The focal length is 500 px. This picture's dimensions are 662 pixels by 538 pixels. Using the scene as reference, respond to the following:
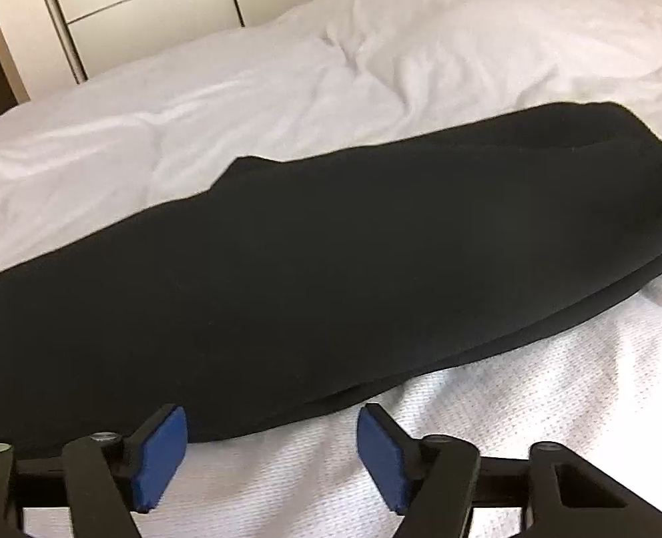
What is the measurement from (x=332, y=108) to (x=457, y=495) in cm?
56.3

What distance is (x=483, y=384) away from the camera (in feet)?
0.732

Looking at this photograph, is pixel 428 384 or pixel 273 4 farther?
pixel 273 4

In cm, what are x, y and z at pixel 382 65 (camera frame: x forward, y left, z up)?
(63.1, -7.4, 27.4)

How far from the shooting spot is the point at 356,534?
0.578 ft

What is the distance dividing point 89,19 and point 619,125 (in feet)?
7.129

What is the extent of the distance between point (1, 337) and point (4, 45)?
2.128 metres

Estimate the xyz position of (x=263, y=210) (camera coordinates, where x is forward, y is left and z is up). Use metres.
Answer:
(0.303, 0.041, 0.036)

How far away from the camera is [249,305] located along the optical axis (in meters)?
0.253

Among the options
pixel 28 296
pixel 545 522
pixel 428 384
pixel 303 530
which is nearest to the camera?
pixel 545 522

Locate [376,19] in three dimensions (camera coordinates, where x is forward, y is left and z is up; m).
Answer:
(0.750, -0.085, 0.413)

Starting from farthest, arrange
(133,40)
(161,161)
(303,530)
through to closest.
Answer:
(133,40)
(161,161)
(303,530)

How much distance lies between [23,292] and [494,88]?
504 mm

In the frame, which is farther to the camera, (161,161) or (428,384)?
(161,161)

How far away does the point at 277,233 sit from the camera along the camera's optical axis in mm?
285

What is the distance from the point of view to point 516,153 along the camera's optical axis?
300 millimetres

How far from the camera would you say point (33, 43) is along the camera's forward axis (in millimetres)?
1727

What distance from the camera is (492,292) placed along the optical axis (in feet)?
0.758

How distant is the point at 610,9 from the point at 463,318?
66.5 cm

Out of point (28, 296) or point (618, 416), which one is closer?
point (618, 416)

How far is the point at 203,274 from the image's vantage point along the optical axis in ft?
0.899

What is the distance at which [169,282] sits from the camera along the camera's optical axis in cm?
27.5
